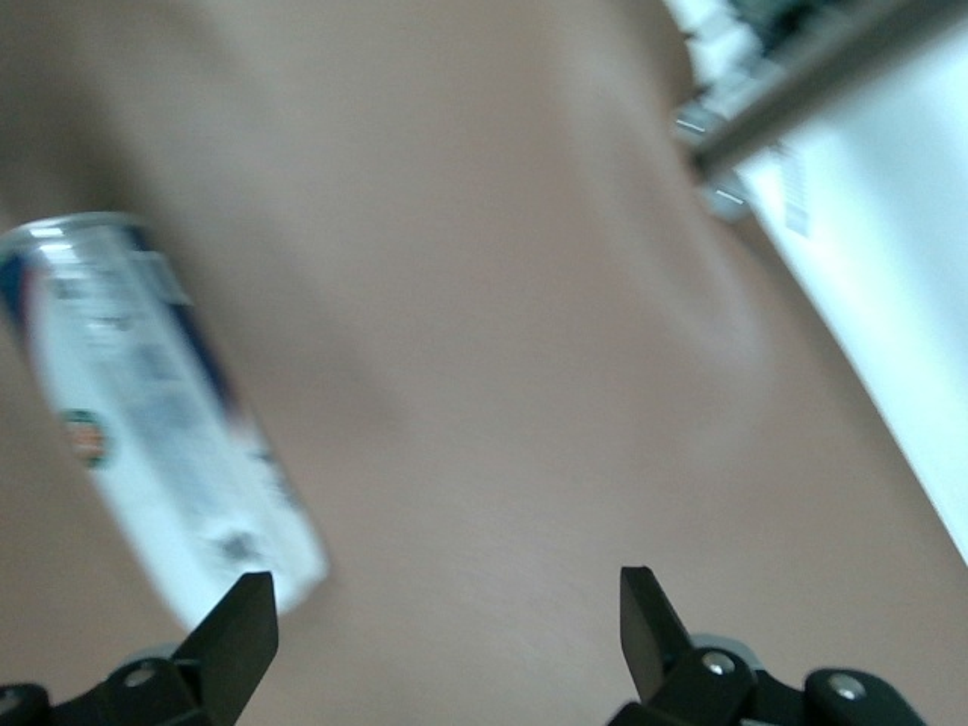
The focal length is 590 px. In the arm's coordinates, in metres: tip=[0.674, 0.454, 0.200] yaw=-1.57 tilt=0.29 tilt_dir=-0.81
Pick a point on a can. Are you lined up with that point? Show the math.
Can: at (153, 424)
Spot straight below the gripper: (397, 490)
Gap right in the picture ≈ -0.122 m
Gap up in the picture ≈ 0.043 m
Picture right, in the arm's axes = (cos(yaw), sin(yaw)) = (cos(-1.57), sin(-1.57)) = (0.001, -1.000)
Picture up, in the arm's axes = (-sin(yaw), cos(yaw)) = (1.000, 0.001)
Move = gap right * picture right + gap up * picture up = -0.122 * (0.001, -1.000) + 0.043 * (1.000, 0.001) = (0.043, 0.122) m
New position = tip + move = (0.674, 0.454) + (0.043, 0.122) = (0.717, 0.576) m
Distance to move = sqrt(0.043^2 + 0.122^2) = 0.129 m
Lined up (within 0.02 m)? 0.129 >= 0.02, so no
